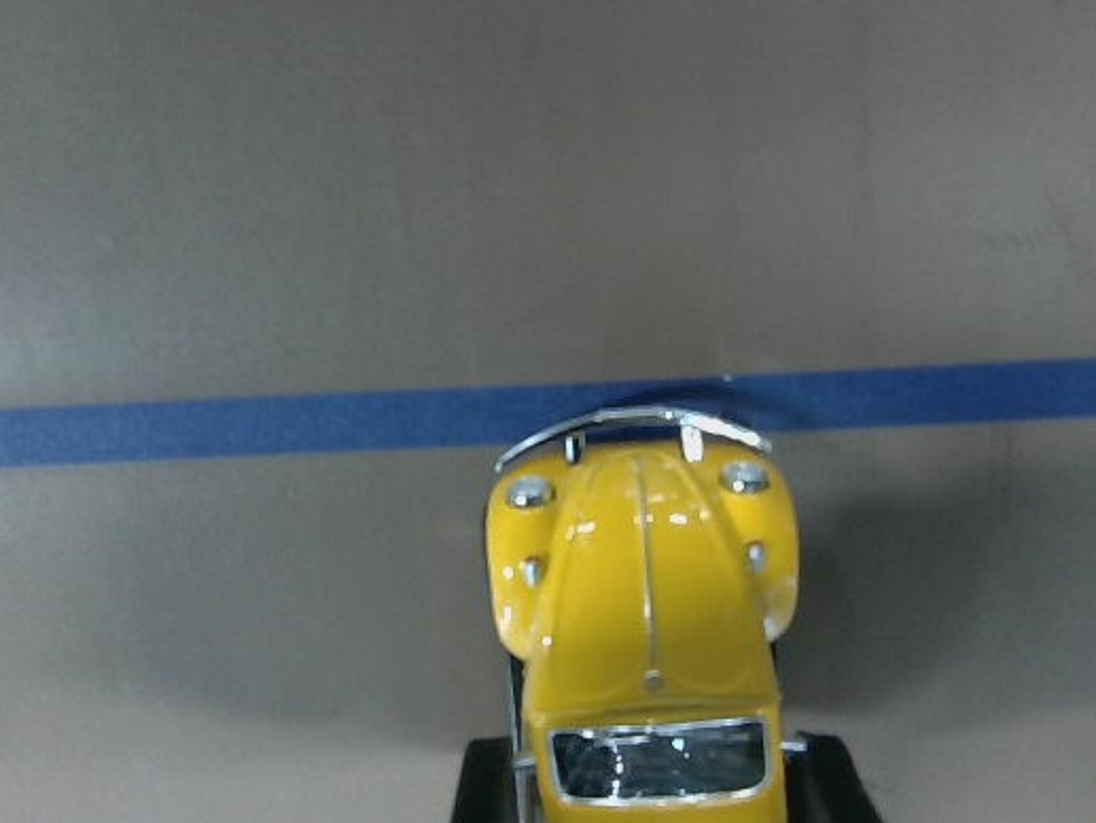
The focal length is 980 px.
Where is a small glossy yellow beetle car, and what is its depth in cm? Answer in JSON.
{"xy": [641, 546], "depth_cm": 13.6}
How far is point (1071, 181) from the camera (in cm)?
15.7
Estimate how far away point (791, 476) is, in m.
0.168
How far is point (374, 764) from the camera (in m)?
0.180
